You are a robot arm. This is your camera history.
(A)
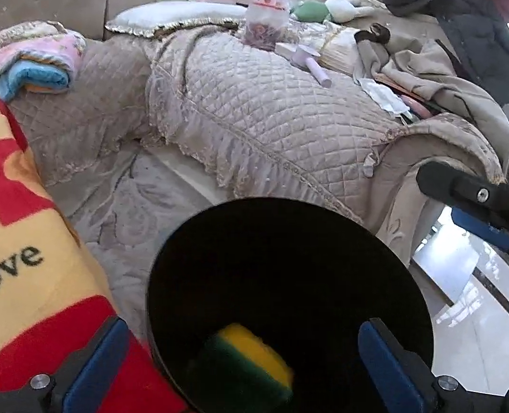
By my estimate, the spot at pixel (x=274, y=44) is 38.5 in from the camera.
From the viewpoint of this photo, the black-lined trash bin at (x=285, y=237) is 10.4 in away.
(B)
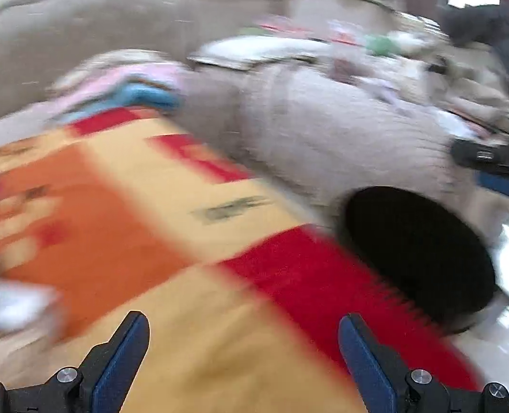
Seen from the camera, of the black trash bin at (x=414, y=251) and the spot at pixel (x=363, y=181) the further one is the spot at pixel (x=363, y=181).
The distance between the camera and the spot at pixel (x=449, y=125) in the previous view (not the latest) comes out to 17.3 in.
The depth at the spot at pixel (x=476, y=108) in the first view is 22.9 in.
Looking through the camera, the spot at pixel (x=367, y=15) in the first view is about 38.9 in away.
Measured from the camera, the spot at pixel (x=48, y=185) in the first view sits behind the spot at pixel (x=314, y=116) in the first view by 8.0 in.
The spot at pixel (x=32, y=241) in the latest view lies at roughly 8.5 in from the camera.
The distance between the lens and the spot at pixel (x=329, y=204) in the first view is 25.4 in.
